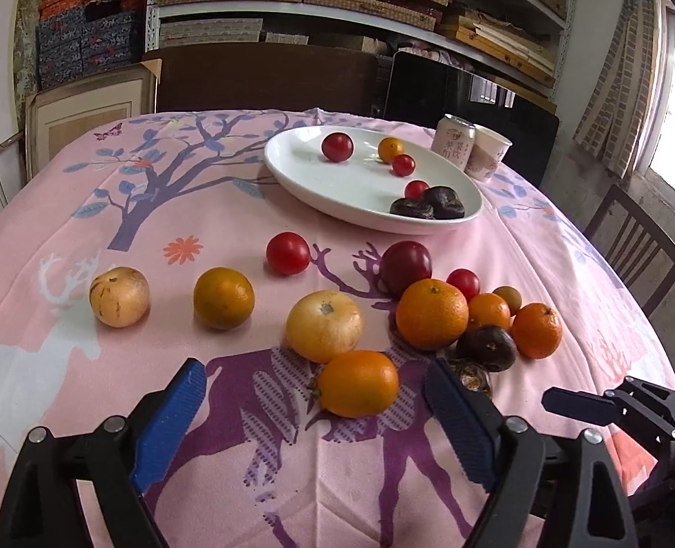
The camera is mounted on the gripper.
**If you measured straight from the orange fruit at (358,383) to the spot at pixel (275,126) with a ruler, what would you get?**
It comes to 44.4 cm.

**Now find how far the spot at pixel (363,25) is from the spot at pixel (556,330).**
126.9 cm

**Compare the depth of the spot at pixel (363,25) and the spot at pixel (365,418); which is closer to the camera?**
That's the spot at pixel (365,418).

**Who's farther from the camera here, the orange fruit at (358,383) or the spot at pixel (556,330)?**
The spot at pixel (556,330) is more distant.

**Depth to the spot at pixel (275,126), please.**
Depth: 45.0 cm.

**Depth comparison between the spot at pixel (407,252) and the spot at pixel (274,527): which is farther?**
The spot at pixel (407,252) is further away.

**Give me the direct distance from the spot at pixel (365,418) to the spot at pixel (189,408).**
roughly 9.4 cm

